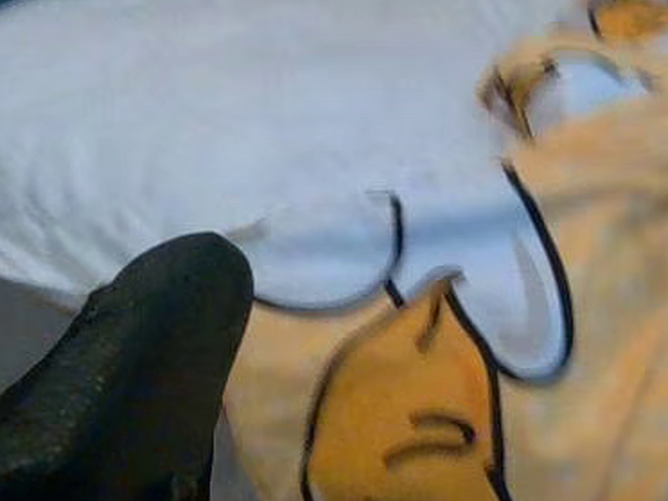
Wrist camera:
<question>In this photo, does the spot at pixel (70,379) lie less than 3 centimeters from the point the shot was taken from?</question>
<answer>no</answer>
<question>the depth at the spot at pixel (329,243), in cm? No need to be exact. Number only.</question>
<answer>43</answer>
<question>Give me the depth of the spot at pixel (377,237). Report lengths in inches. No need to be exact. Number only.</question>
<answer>16</answer>
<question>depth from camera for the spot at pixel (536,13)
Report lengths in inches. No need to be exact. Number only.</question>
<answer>29</answer>
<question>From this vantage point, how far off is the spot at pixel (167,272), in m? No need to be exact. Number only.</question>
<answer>0.09</answer>
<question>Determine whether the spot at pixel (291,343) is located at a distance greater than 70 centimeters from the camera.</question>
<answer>no</answer>
